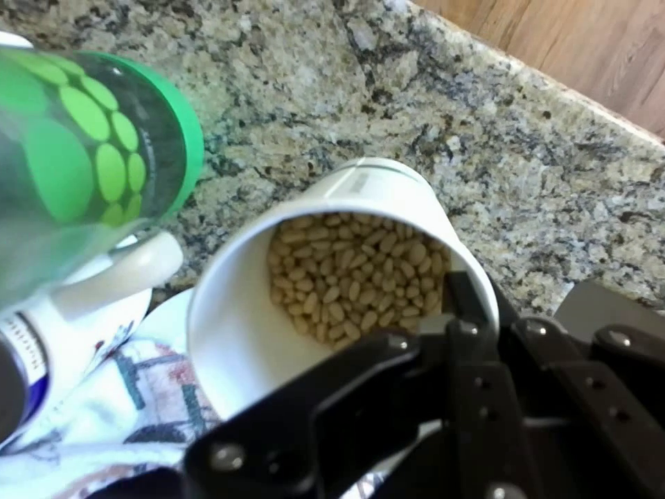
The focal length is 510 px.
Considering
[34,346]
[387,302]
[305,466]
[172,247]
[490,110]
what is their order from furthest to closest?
[490,110] > [172,247] > [34,346] > [387,302] > [305,466]

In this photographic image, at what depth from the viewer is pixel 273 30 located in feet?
0.92

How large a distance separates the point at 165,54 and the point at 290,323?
0.18 m

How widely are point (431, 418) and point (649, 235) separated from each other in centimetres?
25.5

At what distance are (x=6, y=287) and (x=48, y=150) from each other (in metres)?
0.04

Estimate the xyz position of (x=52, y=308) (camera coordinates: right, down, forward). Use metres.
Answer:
(-0.120, 0.026, 0.230)

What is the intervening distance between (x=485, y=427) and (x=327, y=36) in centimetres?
24.7

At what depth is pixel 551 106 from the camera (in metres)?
0.28

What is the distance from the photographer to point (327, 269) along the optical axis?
0.653ft

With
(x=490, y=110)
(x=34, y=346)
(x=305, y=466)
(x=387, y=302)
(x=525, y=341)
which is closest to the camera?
(x=305, y=466)

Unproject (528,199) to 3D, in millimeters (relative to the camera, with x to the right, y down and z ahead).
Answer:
(119, -30, 300)

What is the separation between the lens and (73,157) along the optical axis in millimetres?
166

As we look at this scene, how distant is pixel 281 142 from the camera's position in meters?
0.30

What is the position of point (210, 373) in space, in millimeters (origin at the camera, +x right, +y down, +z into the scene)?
(-37, 38, 159)

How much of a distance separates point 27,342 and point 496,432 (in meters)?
0.21

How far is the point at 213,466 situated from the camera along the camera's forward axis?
0.277ft

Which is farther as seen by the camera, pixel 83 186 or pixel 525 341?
pixel 83 186

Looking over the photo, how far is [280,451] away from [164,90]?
214mm

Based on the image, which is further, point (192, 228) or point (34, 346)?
point (192, 228)

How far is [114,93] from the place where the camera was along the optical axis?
0.21 metres

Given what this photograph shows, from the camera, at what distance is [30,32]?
29.1cm

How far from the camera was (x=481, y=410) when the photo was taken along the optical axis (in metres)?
0.09

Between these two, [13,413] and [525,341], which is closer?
[525,341]
